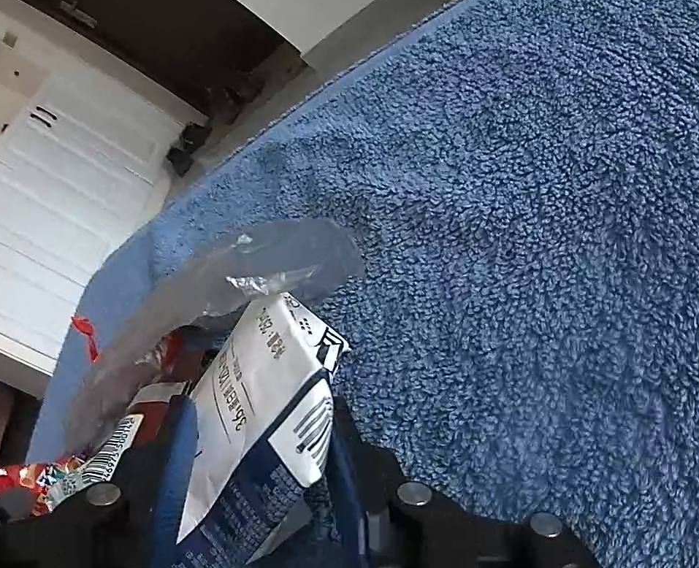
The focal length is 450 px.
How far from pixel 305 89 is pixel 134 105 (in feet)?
3.781

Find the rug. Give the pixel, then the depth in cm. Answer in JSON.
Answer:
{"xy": [593, 196], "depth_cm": 11.1}

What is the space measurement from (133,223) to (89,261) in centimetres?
33.5

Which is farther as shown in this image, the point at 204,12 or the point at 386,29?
the point at 204,12

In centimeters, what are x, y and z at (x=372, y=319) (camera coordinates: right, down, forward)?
(0.8, 1.1, 14.7)

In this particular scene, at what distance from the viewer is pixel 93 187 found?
183.8cm

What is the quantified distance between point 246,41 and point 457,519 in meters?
2.358

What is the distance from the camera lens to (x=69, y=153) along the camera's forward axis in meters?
1.775

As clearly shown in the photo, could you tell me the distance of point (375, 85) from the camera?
21.3 centimetres

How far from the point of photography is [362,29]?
1.282 meters

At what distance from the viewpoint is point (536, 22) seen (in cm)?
15.2

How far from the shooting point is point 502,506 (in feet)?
0.298

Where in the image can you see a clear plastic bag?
(220,290)

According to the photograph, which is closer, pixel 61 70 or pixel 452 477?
pixel 452 477

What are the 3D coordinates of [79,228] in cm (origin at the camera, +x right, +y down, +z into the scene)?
(-118.3, -25.6, 172.5)

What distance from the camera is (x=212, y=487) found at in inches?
4.23

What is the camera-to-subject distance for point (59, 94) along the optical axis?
5.924 feet

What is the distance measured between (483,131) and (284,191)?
0.113 metres

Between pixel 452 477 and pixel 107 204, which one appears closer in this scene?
pixel 452 477
